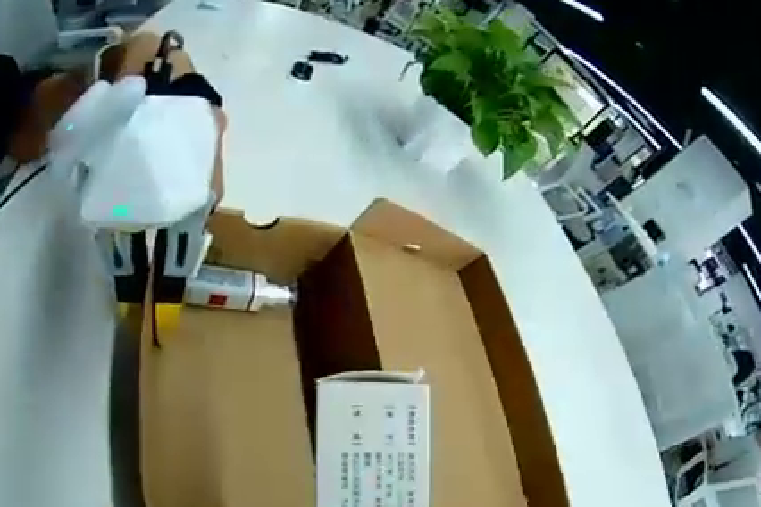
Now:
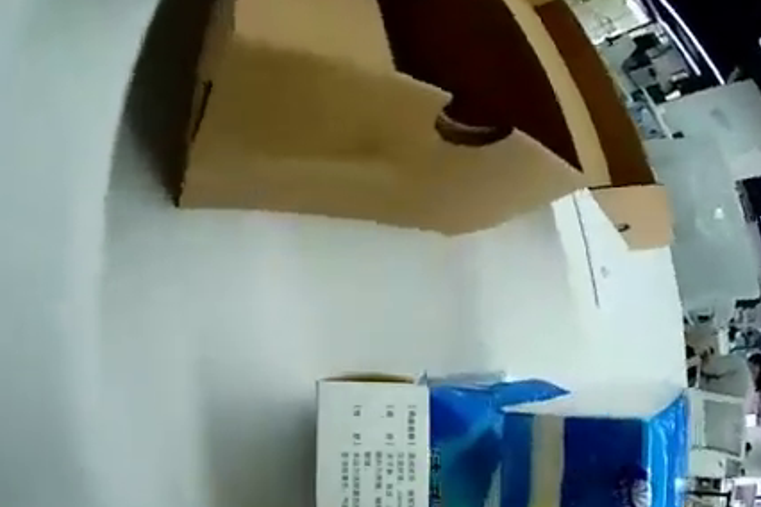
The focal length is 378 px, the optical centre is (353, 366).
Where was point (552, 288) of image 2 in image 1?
out of view
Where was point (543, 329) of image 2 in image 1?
out of view
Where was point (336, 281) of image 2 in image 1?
out of view
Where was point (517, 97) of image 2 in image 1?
out of view
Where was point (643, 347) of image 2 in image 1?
out of view
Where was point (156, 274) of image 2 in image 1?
out of view
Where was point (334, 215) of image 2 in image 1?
out of view
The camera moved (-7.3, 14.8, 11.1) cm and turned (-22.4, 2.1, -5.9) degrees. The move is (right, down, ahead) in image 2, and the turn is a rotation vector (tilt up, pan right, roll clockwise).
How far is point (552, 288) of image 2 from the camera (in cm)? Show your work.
Match in image 1: out of view, so can't triangulate
Depth by eye ≈ 26.6 cm
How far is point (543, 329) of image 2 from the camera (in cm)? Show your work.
Match in image 1: out of view, so can't triangulate
Depth by eye ≈ 25.5 cm
